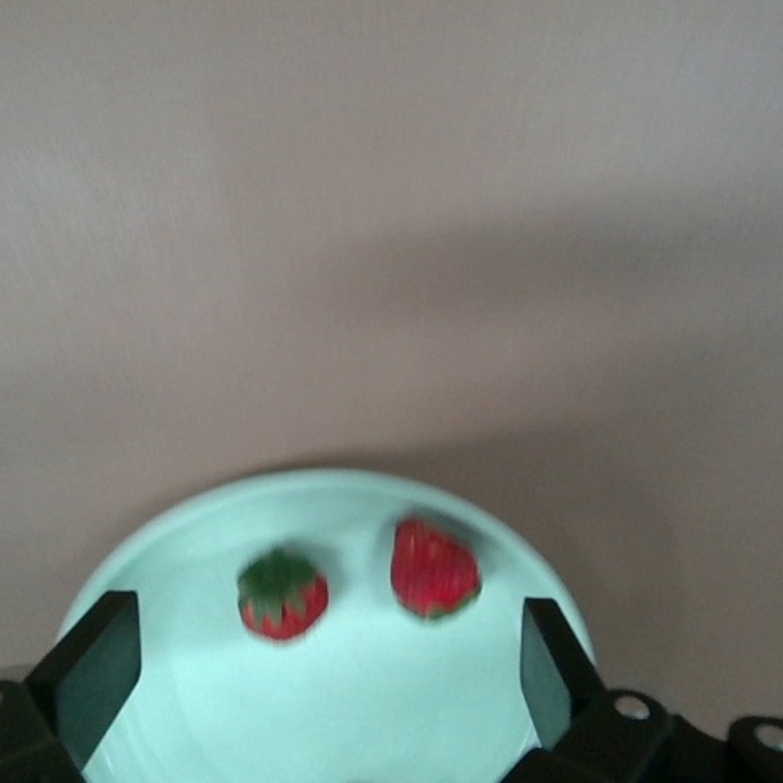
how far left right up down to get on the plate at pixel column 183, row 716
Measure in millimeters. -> left by 65 mm, down by 76 mm
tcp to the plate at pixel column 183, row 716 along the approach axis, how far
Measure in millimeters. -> 86 mm
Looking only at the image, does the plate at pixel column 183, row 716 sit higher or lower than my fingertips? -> lower
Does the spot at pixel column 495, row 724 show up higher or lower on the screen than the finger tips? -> lower
